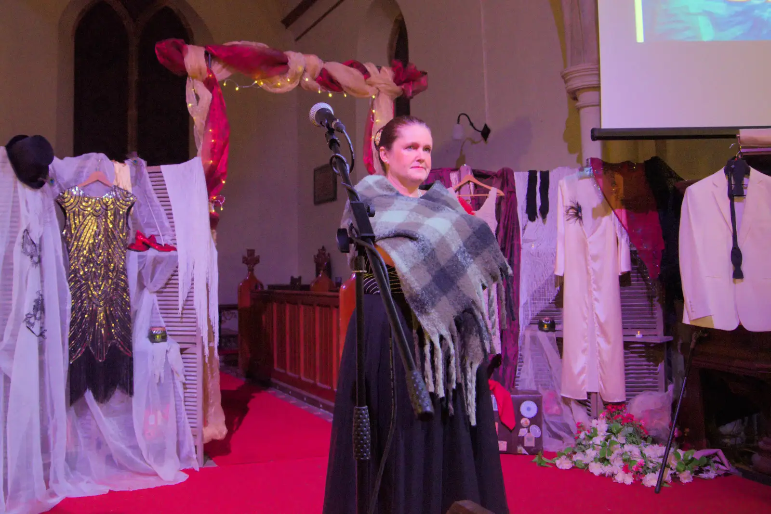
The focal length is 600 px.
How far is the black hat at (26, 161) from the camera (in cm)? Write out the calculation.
Edges: (34, 135), (34, 189)
Actual span across the line of sight ≈ 26.8 cm
Apparent span = 189 - 135 = 54 px
Distance = focal length × actual span / apparent span = 600 × 26.8 / 54 = 297.8 cm
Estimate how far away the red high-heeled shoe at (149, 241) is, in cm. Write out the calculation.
Edges: (134, 238), (176, 250)
Actual span across the line of sight ≈ 25.0 cm
Apparent span = √((176 - 134)² + (250 - 238)²) = 44 px
Distance = focal length × actual span / apparent span = 600 × 25.0 / 44 = 340.9 cm
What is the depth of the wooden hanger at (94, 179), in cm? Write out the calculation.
Edges: (77, 185), (112, 185)
Actual span across the line of sight ≈ 20.0 cm
Apparent span = 112 - 77 = 35 px
Distance = focal length × actual span / apparent span = 600 × 20.0 / 35 = 342.9 cm
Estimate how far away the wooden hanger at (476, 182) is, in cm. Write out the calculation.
Edges: (452, 187), (503, 192)
Actual span across the line of sight ≈ 34.1 cm
Apparent span = √((503 - 452)² + (192 - 187)²) = 51 px
Distance = focal length × actual span / apparent span = 600 × 34.1 / 51 = 401.2 cm
